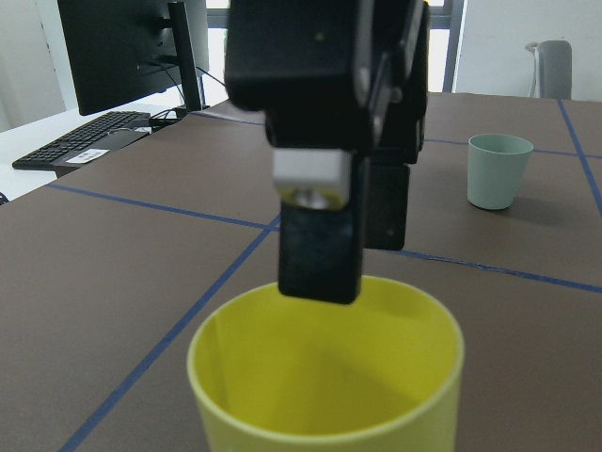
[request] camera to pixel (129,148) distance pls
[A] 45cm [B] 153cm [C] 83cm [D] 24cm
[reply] C
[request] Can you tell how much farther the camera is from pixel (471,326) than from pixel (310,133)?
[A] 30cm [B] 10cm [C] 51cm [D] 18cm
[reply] A
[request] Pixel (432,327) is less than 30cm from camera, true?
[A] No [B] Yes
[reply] B
